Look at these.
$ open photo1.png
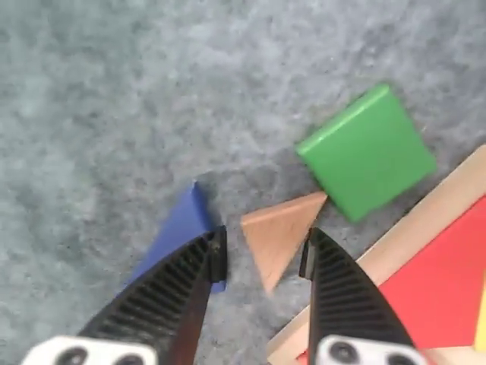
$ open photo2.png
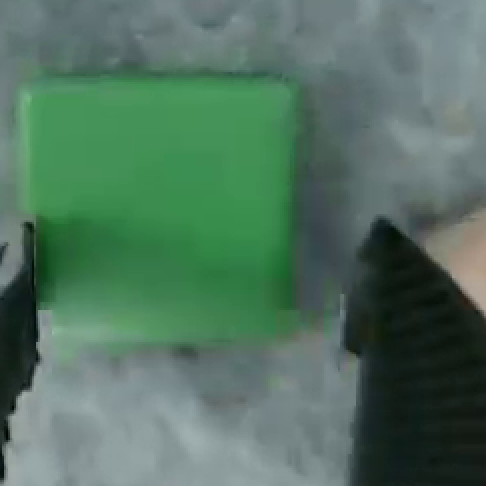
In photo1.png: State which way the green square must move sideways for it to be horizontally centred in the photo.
Left

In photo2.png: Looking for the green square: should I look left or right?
Left

